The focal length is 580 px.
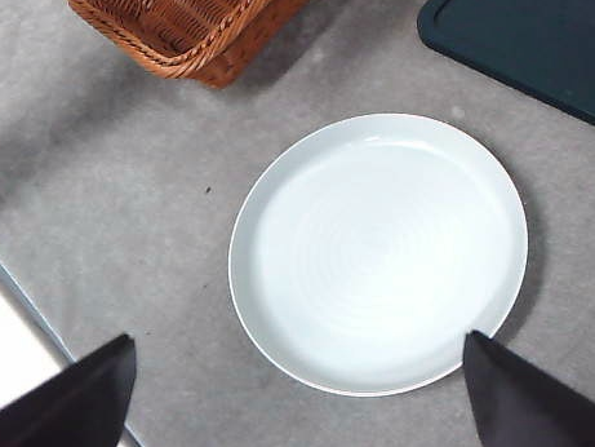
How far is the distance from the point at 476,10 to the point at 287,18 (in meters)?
0.151

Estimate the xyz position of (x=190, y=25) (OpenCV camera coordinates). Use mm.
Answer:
(-95, -175, 512)

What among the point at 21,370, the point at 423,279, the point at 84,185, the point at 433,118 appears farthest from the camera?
the point at 84,185

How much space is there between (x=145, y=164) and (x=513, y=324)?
11.95 inches

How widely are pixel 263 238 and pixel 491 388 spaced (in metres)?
0.298

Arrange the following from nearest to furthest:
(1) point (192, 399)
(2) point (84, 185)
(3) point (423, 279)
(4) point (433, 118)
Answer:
(3) point (423, 279) → (1) point (192, 399) → (4) point (433, 118) → (2) point (84, 185)

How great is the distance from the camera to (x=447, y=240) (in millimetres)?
355

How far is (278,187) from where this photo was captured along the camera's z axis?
1.337 feet

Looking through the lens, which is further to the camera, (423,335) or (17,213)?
(17,213)

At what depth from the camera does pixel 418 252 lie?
0.359m

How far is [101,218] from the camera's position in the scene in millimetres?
464

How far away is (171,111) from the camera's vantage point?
488 millimetres

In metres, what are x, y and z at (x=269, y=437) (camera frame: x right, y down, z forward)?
(-0.017, 0.126, 0.348)

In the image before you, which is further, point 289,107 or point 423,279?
point 289,107

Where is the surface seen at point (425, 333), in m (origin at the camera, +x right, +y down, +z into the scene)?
(0.074, 0.064, 0.337)

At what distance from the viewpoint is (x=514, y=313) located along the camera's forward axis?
12.94 inches

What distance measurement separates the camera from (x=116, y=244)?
0.448 m

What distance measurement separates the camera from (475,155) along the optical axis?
36.2cm

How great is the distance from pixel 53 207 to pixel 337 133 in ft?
0.823

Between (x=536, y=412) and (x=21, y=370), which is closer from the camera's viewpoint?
(x=536, y=412)

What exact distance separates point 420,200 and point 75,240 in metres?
0.272

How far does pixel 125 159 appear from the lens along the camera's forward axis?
483 mm
